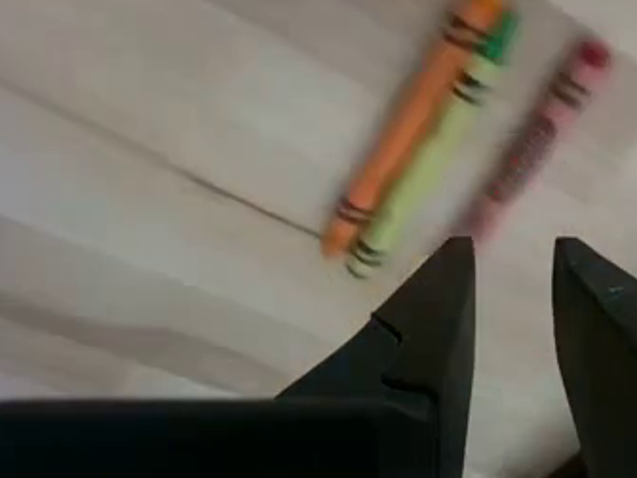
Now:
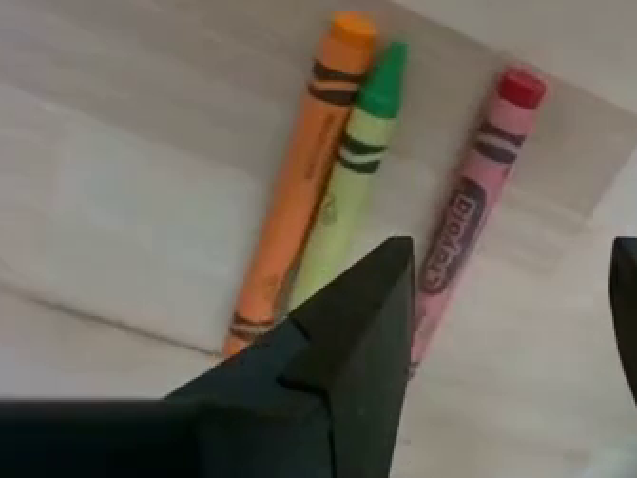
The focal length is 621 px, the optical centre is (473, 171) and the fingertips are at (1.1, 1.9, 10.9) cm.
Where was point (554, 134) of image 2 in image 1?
[612, 91]
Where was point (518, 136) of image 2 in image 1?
[586, 89]
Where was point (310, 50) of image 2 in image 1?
[443, 3]
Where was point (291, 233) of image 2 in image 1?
[401, 142]
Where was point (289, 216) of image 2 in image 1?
[404, 127]
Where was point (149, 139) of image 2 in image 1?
[301, 54]
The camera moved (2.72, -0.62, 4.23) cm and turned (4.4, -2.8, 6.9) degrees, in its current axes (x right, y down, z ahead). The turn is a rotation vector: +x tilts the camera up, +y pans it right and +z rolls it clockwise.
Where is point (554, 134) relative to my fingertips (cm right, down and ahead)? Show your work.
In image 1: (612, 91)
Lens distortion: small
Corrected for the turn = (612, 91) rotated by (-4.4, 2.8, -6.9) degrees = (635, 120)
Disparity in x = 635 - 554 = 81 px
Pixels from centre = 635 - 473 = 162 px
Depth = (focal length * move right - pixels from centre * move ahead) / disparity = (621 * 2.72 - 162 * 4.23) / 81 = (1689.12 - 685.26) / 81 = 1003.86 / 81 = 12.4 cm
Right of the camera = (x - centre x) * depth / focal length = (554 - 473) * 12.4 / 621 = 1.6 cm
Down from the camera = (y - centre y) * depth / focal length = (134 - 171) * 12.4 / 621 = -0.7 cm
From the fingertips = (right, down, depth) - fingertips = (1.6, -0.7, 12.4) - (1.1, 1.9, 10.9) = (0.5, -2.6, 1.5) cm
Between the fingers? no
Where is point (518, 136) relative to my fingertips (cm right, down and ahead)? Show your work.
In image 1: (586, 89)
Lens distortion: small
Corrected for the turn = (586, 89) rotated by (-4.4, 2.8, -6.9) degrees = (609, 122)
Disparity in x = 609 - 518 = 91 px
Pixels from centre = 609 - 473 = 136 px
Depth = (focal length * move right - pixels from centre * move ahead) / disparity = (621 * 2.72 - 136 * 4.23) / 91 = (1689.12 - 575.28) / 91 = 1113.84 / 91 = 12.2 cm
Right of the camera = (x - centre x) * depth / focal length = (518 - 473) * 12.2 / 621 = 0.9 cm
Down from the camera = (y - centre y) * depth / focal length = (136 - 171) * 12.2 / 621 = -0.7 cm
From the fingertips = (right, down, depth) - fingertips = (0.9, -0.7, 12.2) - (1.1, 1.9, 10.9) = (-0.2, -2.6, 1.3) cm
Between the fingers? no
